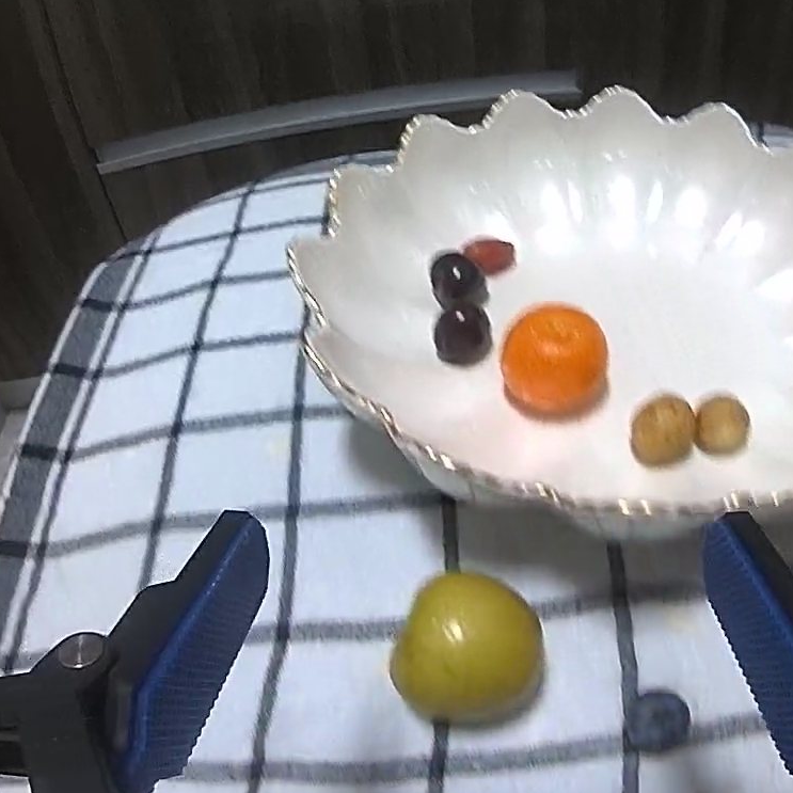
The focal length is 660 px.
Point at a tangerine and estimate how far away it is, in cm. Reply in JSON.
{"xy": [554, 357], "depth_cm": 25.7}
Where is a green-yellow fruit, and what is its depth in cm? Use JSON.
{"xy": [471, 651], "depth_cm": 16.8}
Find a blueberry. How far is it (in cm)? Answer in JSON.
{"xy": [661, 718], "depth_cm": 17.2}
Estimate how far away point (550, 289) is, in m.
0.34
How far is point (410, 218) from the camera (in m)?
0.34
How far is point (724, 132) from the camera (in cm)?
34.9
